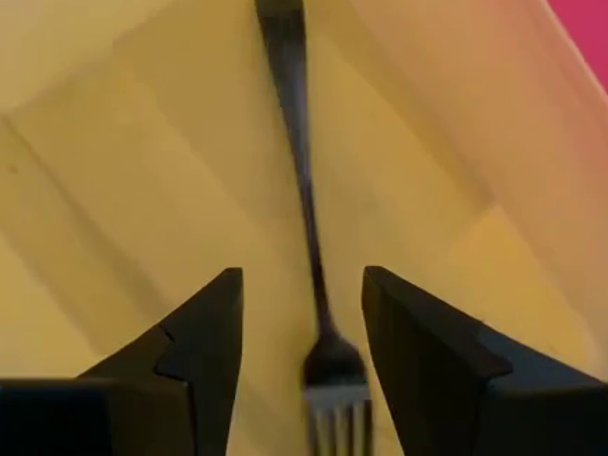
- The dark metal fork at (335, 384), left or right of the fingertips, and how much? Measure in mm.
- right by 17 millimeters
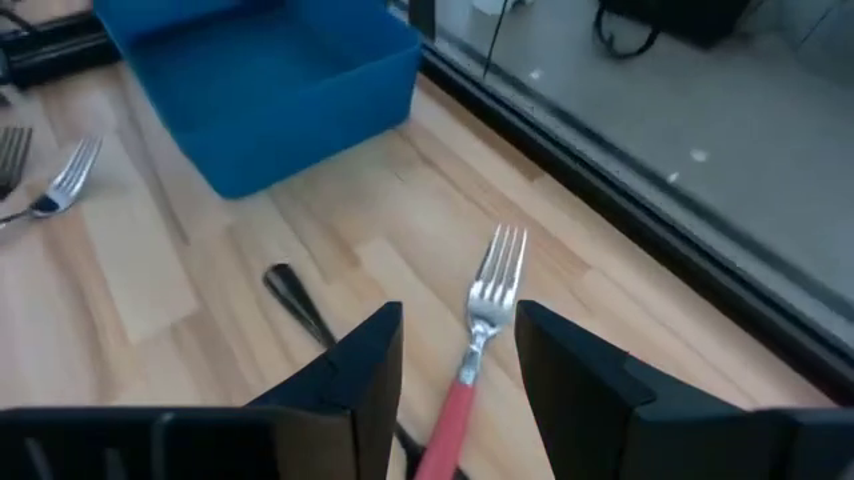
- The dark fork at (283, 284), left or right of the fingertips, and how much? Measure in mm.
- left by 98 millimeters
